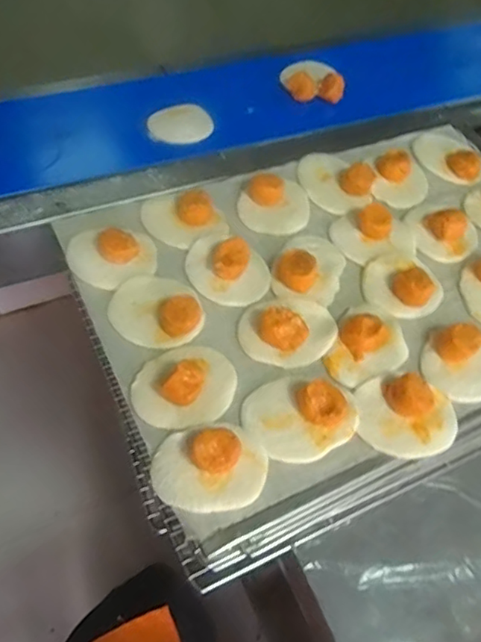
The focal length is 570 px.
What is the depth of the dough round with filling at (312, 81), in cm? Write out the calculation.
Opposite edges: (279, 80), (345, 83)
Real size ≈ 10.6 cm
Size in the image = √((345 - 279)² + (83 - 80)²) = 66 px
Distance = focal length · real size / size in the image = 570 · 10.6 / 66 = 91.5 cm
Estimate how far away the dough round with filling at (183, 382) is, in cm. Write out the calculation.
Opposite edges: (130, 387), (237, 387)
Real size ≈ 10.2 cm
Size in the image = 237 - 130 = 107 px
Distance = focal length · real size / size in the image = 570 · 10.2 / 107 = 54.3 cm
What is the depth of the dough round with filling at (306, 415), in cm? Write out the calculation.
Opposite edges: (240, 420), (358, 420)
Real size ≈ 11.0 cm
Size in the image = 358 - 240 = 118 px
Distance = focal length · real size / size in the image = 570 · 11.0 / 118 = 53.1 cm
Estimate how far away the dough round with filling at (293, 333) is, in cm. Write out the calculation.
Opposite edges: (236, 333), (337, 333)
Real size ≈ 10.6 cm
Size in the image = 337 - 236 = 101 px
Distance = focal length · real size / size in the image = 570 · 10.6 / 101 = 59.8 cm
